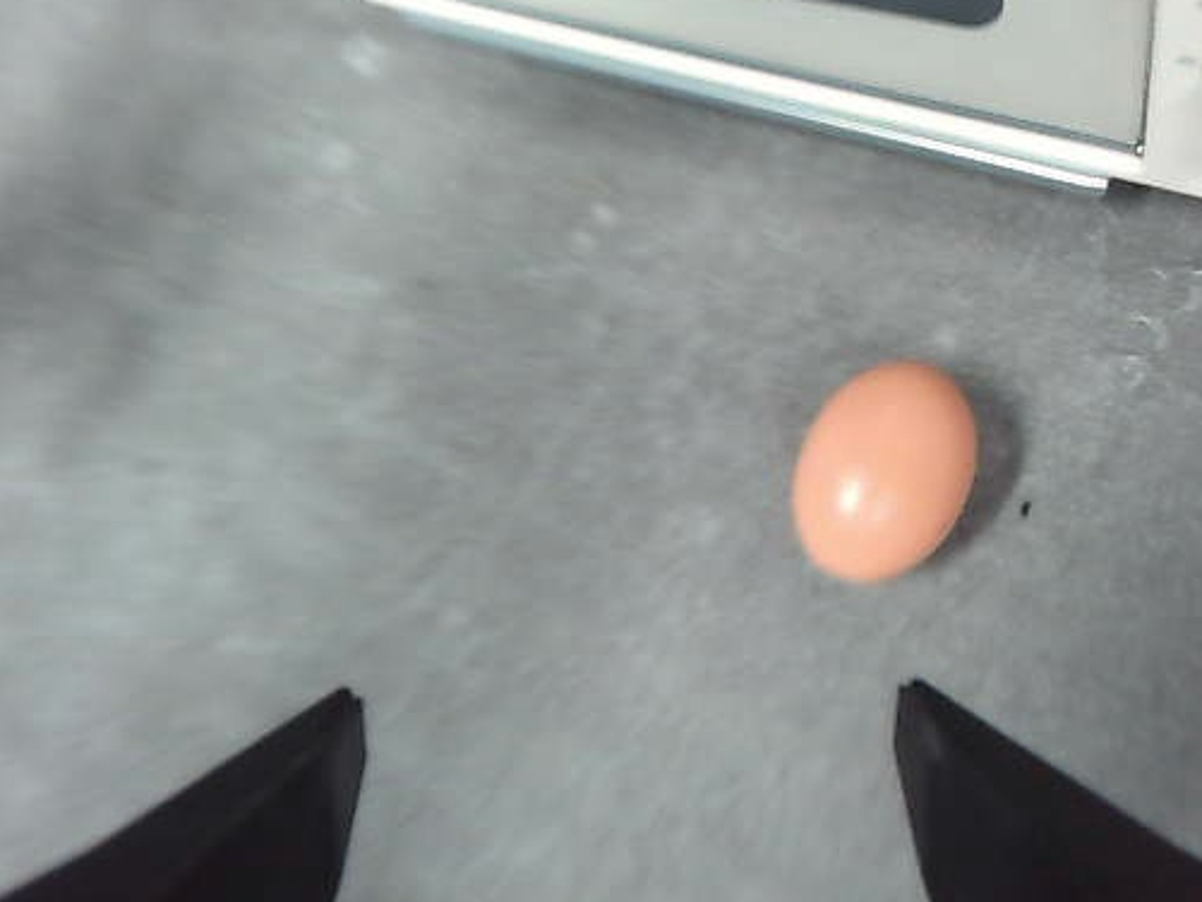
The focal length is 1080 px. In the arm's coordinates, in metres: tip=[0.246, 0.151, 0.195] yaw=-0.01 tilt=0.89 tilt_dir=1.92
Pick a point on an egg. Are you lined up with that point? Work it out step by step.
Egg: pixel (888, 473)
Spot straight below the gripper: (899, 861)
Gap right in the image ≈ 0.013 m
Gap up in the image ≈ 0.085 m
Image right, in the arm's axes = (cos(yaw), sin(yaw)) = (cos(-0.01), sin(-0.01)) = (1.000, -0.010)
Image up, in the arm's axes = (-sin(yaw), cos(yaw)) = (0.010, 1.000)
Move = gap right × image right + gap up × image up = 0.013 × (1.000, -0.010) + 0.085 × (0.010, 1.000) = (0.014, 0.085) m
Goal = tip + move = (0.246, 0.151) + (0.014, 0.085) = (0.260, 0.236) m
Length of the move = √(0.014² + 0.085²) = 0.086 m
Lined up (within 0.02 m)? 0.086 ≥ 0.02, so no
